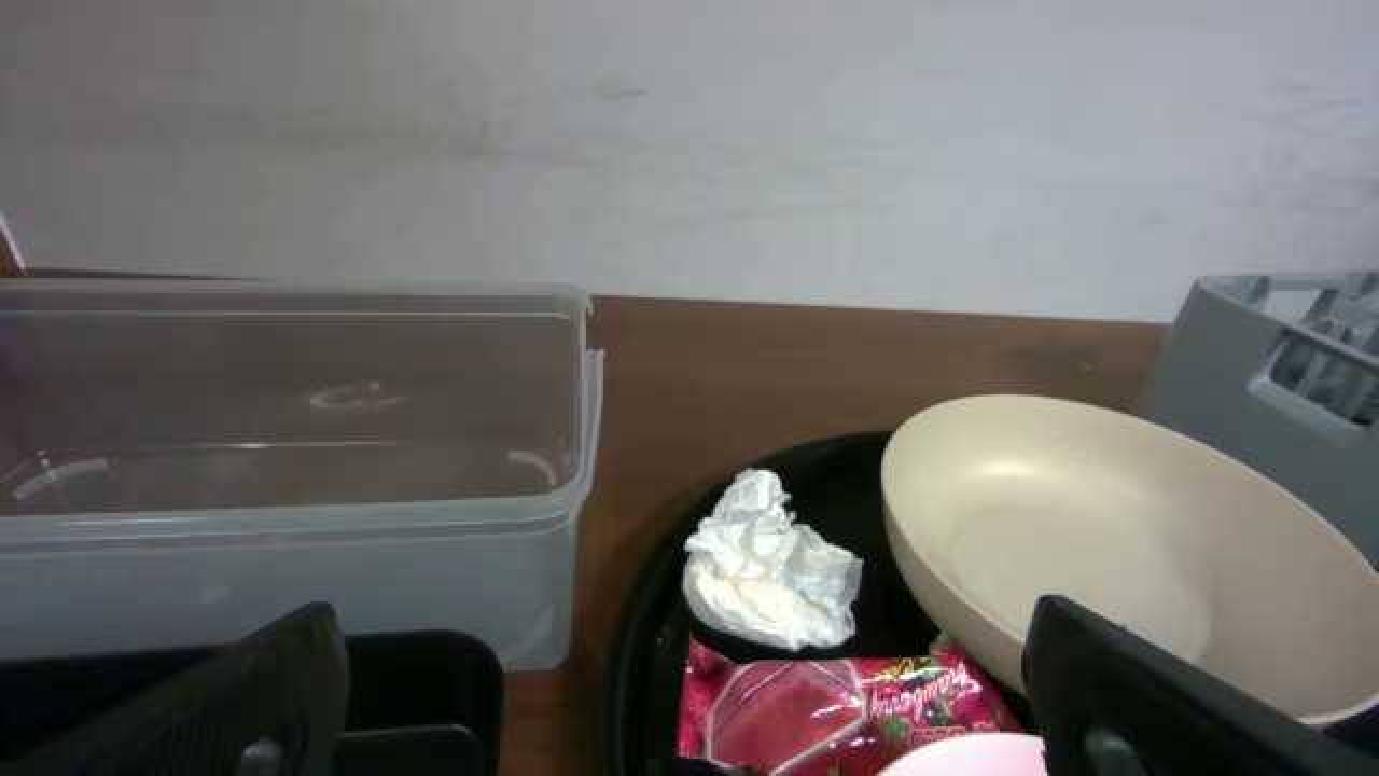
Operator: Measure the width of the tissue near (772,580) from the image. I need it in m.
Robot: roughly 0.076 m
